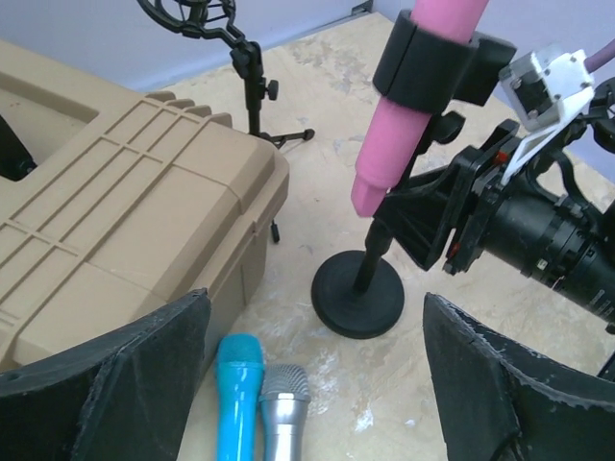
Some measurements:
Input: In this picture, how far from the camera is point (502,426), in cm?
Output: approximately 7.6 centimeters
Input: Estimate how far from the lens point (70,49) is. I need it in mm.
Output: approximately 577 millimeters
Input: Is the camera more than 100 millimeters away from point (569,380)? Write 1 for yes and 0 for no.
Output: 0
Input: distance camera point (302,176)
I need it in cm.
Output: approximately 58.4 centimeters
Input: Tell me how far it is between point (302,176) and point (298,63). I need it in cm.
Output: approximately 25.9 centimeters
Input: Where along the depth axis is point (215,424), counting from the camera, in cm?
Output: approximately 40.1 centimeters
